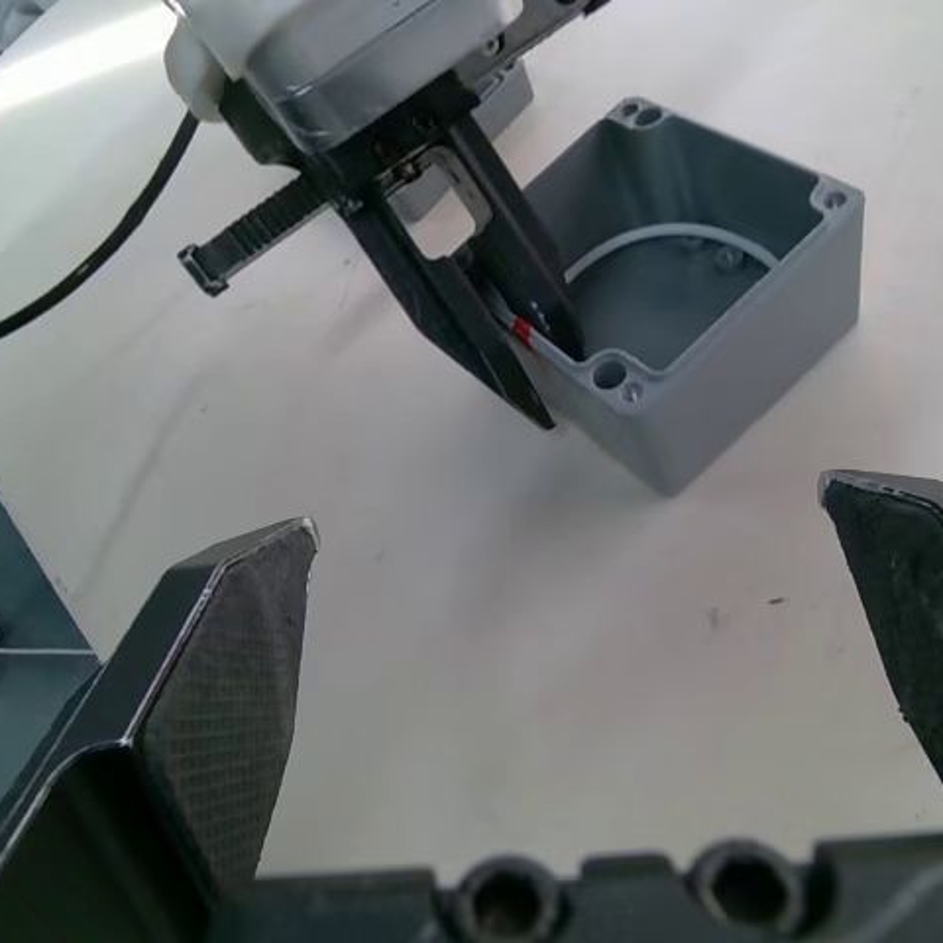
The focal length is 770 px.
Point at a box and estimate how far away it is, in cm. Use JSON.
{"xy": [745, 393], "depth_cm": 18.1}
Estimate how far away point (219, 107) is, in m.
0.170
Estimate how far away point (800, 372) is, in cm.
19.2
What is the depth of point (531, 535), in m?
0.199
